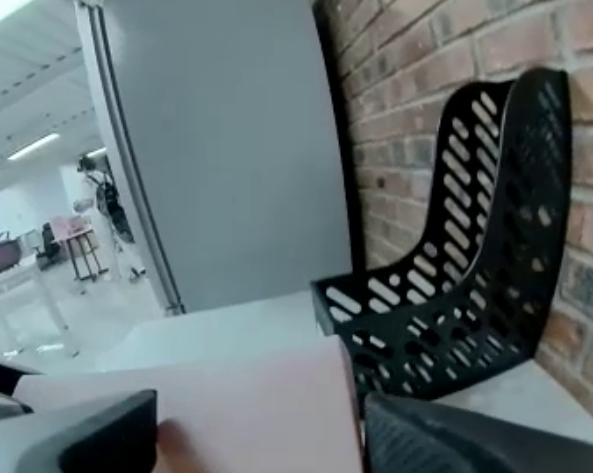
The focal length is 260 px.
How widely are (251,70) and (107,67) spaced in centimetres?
33.7

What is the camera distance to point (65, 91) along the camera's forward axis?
2.602 m

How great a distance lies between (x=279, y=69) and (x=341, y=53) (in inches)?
7.26

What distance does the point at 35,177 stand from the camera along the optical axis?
318.0cm

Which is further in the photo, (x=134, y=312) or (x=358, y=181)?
(x=134, y=312)

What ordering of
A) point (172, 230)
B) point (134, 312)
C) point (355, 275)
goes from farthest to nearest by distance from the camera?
1. point (134, 312)
2. point (172, 230)
3. point (355, 275)

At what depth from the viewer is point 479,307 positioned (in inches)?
8.43

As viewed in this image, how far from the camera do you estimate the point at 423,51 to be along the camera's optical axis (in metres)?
0.358

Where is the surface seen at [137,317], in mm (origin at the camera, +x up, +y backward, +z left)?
(-805, -2290, 1595)

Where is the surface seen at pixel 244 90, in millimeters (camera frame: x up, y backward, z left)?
(333, -560, 108)

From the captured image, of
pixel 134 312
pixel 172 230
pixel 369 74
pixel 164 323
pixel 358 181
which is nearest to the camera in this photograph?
pixel 164 323

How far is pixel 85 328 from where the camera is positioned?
217.6 cm

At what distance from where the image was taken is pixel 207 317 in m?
0.463

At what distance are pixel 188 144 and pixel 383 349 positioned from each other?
22.35 inches

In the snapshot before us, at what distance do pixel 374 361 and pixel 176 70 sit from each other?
66.1cm

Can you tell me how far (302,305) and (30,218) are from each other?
543.0 centimetres

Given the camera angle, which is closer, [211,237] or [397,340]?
[397,340]

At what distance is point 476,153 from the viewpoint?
0.258 meters

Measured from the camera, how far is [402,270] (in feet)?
0.917

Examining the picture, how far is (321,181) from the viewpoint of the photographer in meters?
0.648

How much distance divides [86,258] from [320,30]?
4267 mm

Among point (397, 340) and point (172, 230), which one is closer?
point (397, 340)

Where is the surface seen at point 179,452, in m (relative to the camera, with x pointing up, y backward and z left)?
(-0.076, -0.069, 0.039)
